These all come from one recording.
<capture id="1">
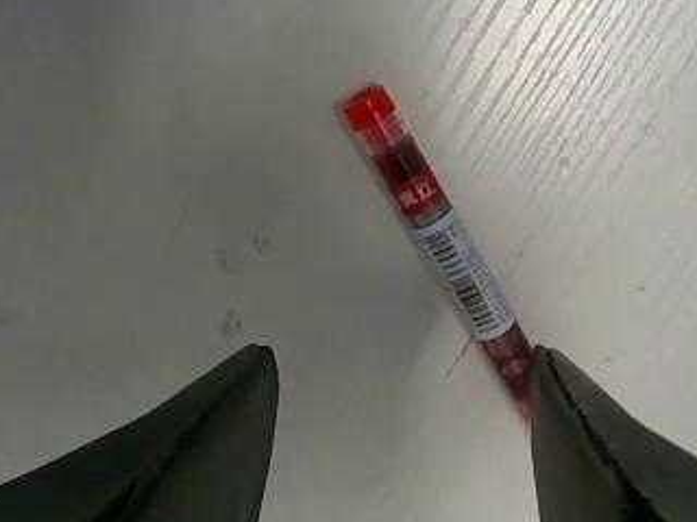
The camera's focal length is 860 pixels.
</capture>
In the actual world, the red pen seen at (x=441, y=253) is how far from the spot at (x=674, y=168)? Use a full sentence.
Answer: The segment joining the red pen seen at (x=441, y=253) and the spot at (x=674, y=168) has a length of 5.4 centimetres.
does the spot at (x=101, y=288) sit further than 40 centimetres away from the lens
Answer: no
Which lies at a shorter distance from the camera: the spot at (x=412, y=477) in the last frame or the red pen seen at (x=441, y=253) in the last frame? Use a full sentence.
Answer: Of the spot at (x=412, y=477) in the last frame and the red pen seen at (x=441, y=253) in the last frame, the one in front from the camera's view is the red pen seen at (x=441, y=253) in the last frame.
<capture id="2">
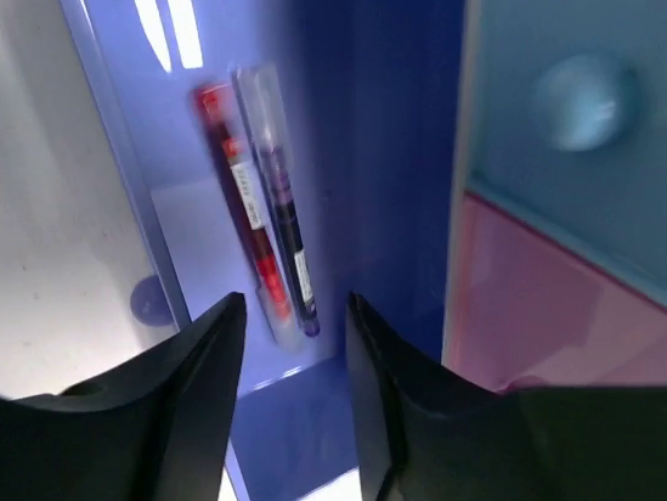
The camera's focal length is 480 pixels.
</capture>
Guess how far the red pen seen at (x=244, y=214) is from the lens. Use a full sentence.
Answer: The red pen seen at (x=244, y=214) lies at roughly 21.0 centimetres from the camera.
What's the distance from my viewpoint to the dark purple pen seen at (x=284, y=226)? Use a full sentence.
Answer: The camera is separated from the dark purple pen seen at (x=284, y=226) by 22.0 centimetres.
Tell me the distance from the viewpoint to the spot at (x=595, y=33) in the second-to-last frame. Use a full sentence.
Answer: The spot at (x=595, y=33) in the second-to-last frame lies at roughly 16.7 centimetres from the camera.
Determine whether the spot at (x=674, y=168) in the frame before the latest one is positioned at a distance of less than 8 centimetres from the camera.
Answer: no
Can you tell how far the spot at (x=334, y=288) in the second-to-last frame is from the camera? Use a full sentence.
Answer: The camera sees the spot at (x=334, y=288) in the second-to-last frame at a depth of 18.8 centimetres.
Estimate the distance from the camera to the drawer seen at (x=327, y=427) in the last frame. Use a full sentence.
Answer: Seen from the camera, the drawer seen at (x=327, y=427) in the last frame lies at a depth of 25.1 centimetres.
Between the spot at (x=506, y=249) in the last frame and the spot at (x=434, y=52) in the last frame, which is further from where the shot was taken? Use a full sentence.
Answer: Of the spot at (x=434, y=52) in the last frame and the spot at (x=506, y=249) in the last frame, the one with the larger depth is the spot at (x=434, y=52) in the last frame.
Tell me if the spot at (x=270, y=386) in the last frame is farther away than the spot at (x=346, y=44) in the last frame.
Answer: yes
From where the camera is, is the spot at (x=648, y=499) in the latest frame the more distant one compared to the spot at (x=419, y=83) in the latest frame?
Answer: no
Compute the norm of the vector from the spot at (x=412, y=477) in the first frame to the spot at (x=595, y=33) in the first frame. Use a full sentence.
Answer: The Euclidean distance from the spot at (x=412, y=477) in the first frame to the spot at (x=595, y=33) in the first frame measures 11.2 centimetres.
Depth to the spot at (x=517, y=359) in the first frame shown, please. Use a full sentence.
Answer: The depth of the spot at (x=517, y=359) in the first frame shown is 18.8 centimetres.
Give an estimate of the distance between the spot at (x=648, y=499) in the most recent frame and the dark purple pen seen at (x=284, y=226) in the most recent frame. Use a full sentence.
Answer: The estimated distance from the dark purple pen seen at (x=284, y=226) in the most recent frame to the spot at (x=648, y=499) in the most recent frame is 19.6 centimetres.
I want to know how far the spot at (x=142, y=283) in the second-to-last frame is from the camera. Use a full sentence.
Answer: As far as I can tell, the spot at (x=142, y=283) in the second-to-last frame is 18.7 centimetres from the camera.
